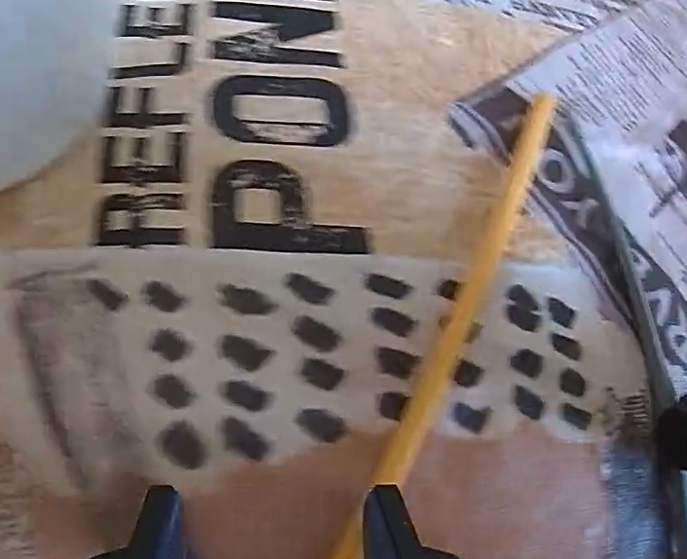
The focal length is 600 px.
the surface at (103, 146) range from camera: 15 cm
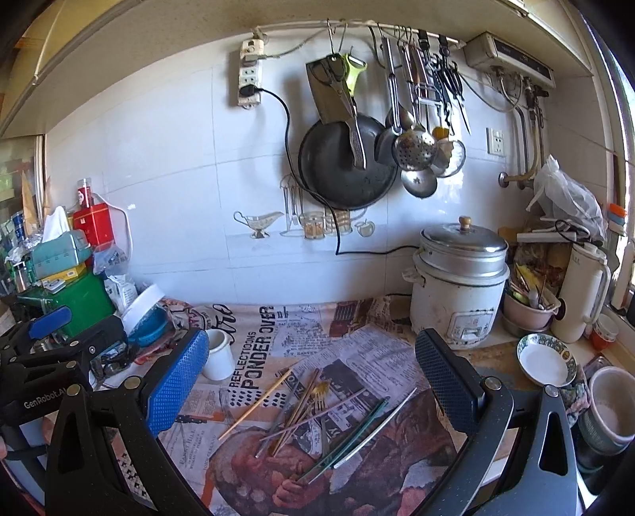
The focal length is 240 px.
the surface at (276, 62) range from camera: 48 cm
